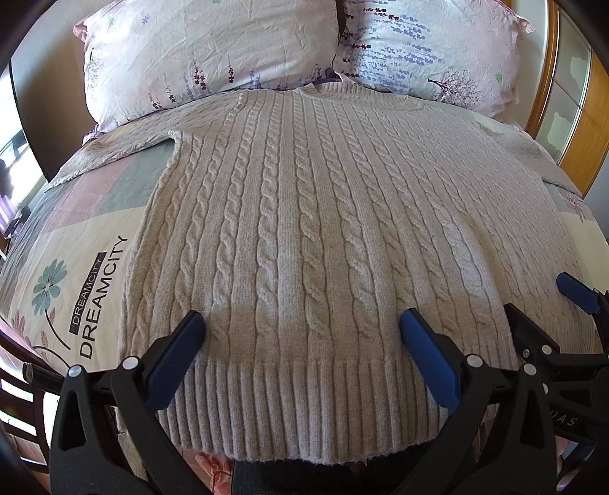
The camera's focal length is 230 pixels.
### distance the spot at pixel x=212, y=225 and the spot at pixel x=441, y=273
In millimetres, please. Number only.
148

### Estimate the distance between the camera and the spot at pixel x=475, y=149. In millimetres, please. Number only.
237

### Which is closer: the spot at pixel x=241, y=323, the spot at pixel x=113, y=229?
spot at pixel x=241, y=323

